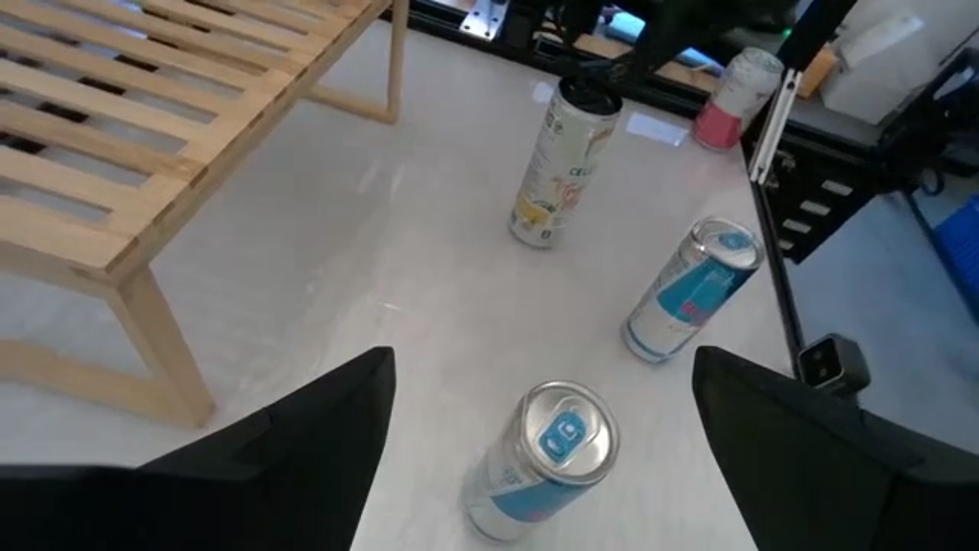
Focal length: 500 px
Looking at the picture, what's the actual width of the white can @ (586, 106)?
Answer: Around 5.1 centimeters.
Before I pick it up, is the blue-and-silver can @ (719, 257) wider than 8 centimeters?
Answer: Nope.
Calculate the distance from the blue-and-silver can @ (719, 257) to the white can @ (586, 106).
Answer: Around 14.6 centimeters.
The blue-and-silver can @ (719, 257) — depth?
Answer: Around 33.7 centimeters.
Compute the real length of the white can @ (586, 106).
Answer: Around 16.1 centimeters.
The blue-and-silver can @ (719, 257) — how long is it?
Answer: Around 13.7 centimeters.
